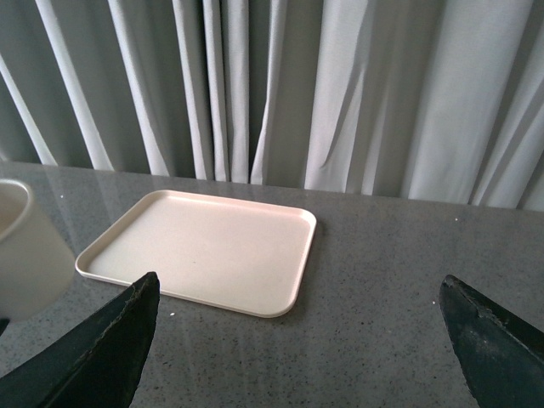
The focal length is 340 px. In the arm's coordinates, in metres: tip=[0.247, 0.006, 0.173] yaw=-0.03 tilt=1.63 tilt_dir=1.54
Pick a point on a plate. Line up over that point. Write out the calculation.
Plate: pixel (205, 246)
Where the gripper would land: below the picture
Offset right in the picture ≈ -0.111 m
Offset up in the picture ≈ 0.337 m
Picture right, in the arm's axes = (cos(yaw), sin(yaw)) = (cos(-0.03), sin(-0.03)) = (1.000, -0.030)
Picture up, in the arm's axes = (-sin(yaw), cos(yaw)) = (0.030, 1.000)
Move = offset right × picture right + offset up × picture up = -0.111 × (1.000, -0.030) + 0.337 × (0.030, 1.000) = (-0.101, 0.340) m
Target = tip + move = (0.247, 0.006) + (-0.101, 0.340) = (0.146, 0.346) m
Distance to move = √((-0.101)² + 0.340²) = 0.355 m
Lined up to begin with (within 0.02 m)? 0.355 ≥ 0.02, so no
